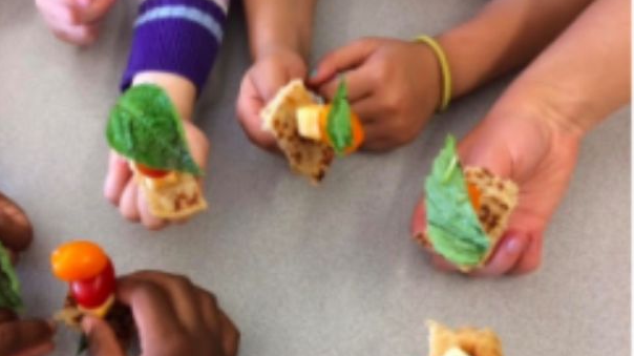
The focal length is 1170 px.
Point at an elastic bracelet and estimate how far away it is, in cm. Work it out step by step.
Position in the image: (442, 69)
Edge pixels: (429, 36), (447, 107)
Span in the image = sqrt((447 - 429)**2 + (107 - 36)**2) = 73 px
True span ~ 4.6 cm
Depth = focal length * true span / span in the image = 1170 * 4.6 / 73 = 73.7 cm
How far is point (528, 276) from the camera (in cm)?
68.7
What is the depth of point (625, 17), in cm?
70.3
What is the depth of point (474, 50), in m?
0.734
